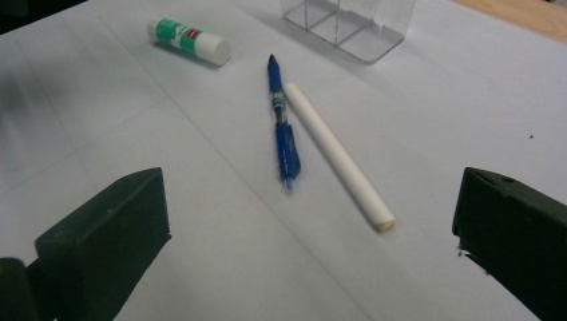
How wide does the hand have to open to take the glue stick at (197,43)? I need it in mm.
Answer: 23 mm.
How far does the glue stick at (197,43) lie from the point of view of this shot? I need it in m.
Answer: 0.280 m.
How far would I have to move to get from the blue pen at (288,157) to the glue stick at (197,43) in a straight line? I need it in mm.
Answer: 156 mm.
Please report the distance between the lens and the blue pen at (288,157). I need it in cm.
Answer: 21.3 cm.
